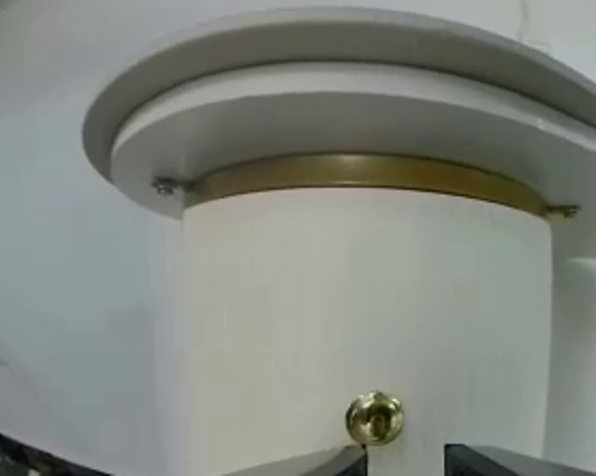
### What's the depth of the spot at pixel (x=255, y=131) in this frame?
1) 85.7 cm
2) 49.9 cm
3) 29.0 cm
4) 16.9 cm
4

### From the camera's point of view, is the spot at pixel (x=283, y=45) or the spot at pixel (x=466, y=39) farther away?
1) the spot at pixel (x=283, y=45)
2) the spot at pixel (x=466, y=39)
1

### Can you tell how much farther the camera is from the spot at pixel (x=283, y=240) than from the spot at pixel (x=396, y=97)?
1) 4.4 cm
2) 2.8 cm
2

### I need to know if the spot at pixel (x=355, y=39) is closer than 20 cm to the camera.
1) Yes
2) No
1

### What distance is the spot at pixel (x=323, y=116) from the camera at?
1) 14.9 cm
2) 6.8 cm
1

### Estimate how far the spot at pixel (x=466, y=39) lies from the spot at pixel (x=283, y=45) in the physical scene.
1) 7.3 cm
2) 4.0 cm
1

